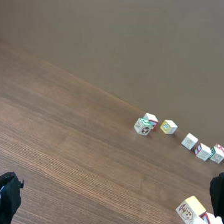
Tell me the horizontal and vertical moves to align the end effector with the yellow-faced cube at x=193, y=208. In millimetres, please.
right: 121 millimeters and down: 214 millimeters
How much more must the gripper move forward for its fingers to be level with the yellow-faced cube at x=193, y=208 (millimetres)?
155 millimeters
